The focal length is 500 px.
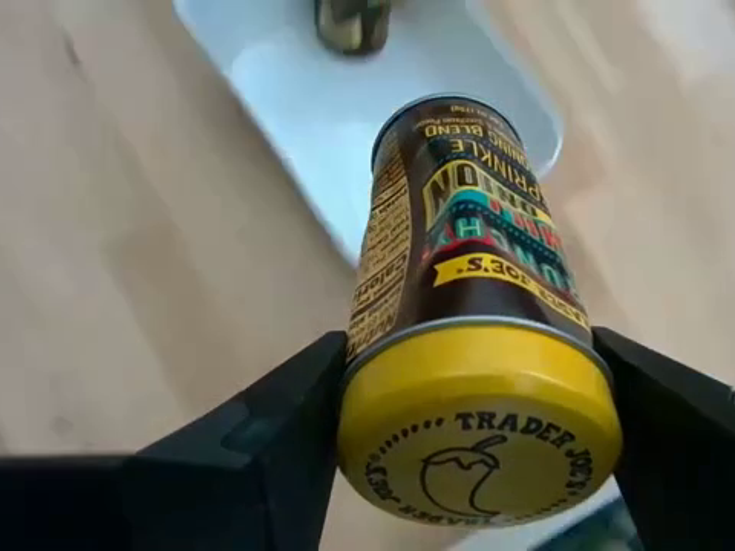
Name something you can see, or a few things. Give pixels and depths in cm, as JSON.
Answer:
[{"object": "yellow-lidded jar", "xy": [470, 337], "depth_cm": 7.2}]

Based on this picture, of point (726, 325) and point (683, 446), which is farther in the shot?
point (726, 325)

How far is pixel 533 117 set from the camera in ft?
0.925

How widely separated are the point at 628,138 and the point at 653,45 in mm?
80

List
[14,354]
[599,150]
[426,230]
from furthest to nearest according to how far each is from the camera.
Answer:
[599,150]
[14,354]
[426,230]

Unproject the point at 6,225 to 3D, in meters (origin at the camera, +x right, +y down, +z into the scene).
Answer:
(-0.223, -0.031, 0.327)

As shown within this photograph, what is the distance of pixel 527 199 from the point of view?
104 millimetres

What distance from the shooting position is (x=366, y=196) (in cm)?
33.3

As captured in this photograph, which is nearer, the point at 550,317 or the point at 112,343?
the point at 550,317

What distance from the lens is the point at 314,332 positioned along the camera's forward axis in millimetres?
324

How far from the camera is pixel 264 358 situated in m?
0.321

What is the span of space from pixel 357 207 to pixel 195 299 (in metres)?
0.119

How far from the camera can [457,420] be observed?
2.80 inches

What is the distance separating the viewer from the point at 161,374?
0.319 meters

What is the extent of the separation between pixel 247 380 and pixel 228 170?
0.448 feet

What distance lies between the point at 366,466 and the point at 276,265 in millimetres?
259

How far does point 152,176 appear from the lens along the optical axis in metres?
0.334

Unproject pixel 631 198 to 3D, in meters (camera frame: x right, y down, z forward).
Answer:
(0.191, -0.056, 0.341)
